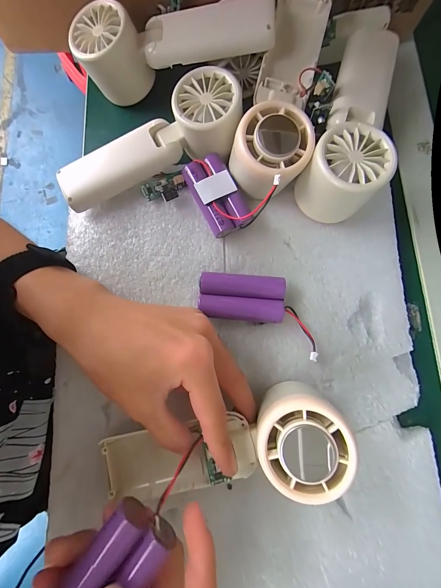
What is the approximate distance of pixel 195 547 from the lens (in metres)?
0.144

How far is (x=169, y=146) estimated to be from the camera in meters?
0.218

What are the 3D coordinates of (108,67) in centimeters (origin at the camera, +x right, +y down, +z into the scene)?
(-9.4, -19.0, 21.6)

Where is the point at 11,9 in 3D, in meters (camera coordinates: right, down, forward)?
(-0.186, -0.254, 0.223)

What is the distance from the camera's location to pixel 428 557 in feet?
0.693

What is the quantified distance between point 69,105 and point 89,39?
4.318 ft

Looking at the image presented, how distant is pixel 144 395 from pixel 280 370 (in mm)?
109

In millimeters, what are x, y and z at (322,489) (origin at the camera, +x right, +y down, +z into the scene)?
(57, 109, 167)

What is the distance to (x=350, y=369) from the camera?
0.227m

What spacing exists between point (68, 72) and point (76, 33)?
3.555 feet

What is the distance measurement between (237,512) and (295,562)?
0.163 ft

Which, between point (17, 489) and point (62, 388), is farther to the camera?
point (17, 489)

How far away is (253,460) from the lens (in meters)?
0.192

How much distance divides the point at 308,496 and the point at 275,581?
0.293ft

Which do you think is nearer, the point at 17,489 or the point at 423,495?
the point at 423,495

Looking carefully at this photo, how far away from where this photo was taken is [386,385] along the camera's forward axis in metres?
0.225

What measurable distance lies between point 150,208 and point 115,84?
117 millimetres

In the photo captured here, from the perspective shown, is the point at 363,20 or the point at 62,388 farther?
the point at 363,20

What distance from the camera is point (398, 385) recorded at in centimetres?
22.5

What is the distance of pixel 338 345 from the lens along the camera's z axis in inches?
9.08

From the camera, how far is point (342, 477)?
165 millimetres
